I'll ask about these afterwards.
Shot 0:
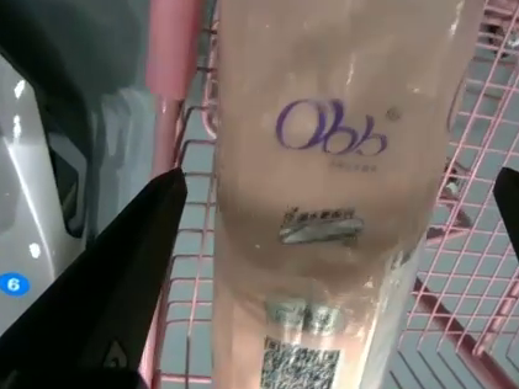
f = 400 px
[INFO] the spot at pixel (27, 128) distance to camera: 621 mm
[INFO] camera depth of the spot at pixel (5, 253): 702 mm
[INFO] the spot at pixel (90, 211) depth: 934 mm
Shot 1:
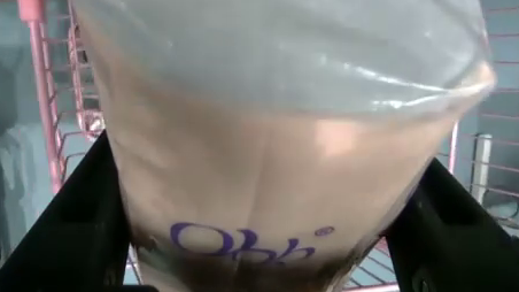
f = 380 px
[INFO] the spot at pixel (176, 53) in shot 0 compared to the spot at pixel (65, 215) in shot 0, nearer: The spot at pixel (176, 53) in shot 0
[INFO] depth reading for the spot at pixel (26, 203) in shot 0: 664 mm
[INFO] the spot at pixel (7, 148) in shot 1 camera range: 812 mm
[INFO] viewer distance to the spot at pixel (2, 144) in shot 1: 804 mm
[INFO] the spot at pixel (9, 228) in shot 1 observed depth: 875 mm
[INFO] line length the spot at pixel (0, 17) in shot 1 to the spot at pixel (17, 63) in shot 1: 100 mm
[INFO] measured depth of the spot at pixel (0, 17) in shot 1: 722 mm
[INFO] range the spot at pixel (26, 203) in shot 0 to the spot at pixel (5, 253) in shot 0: 104 mm
